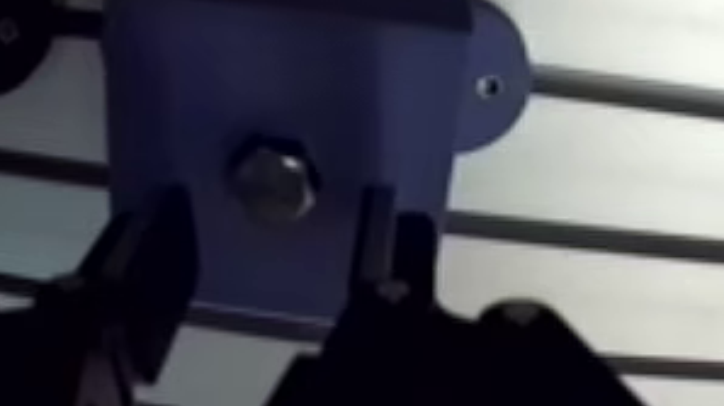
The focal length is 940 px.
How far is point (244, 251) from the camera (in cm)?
20.0
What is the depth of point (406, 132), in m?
0.19
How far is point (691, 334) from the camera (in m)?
0.30
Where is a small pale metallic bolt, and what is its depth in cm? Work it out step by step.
Location: (273, 176)
Edge pixels: (243, 150), (307, 213)
Apparent size = sqrt((307 - 243)^2 + (213 - 150)^2) = 90 px
True size ≈ 1.8 cm
Distance = focal length * true size / apparent size = 940 * 1.8 / 90 = 18.8 cm
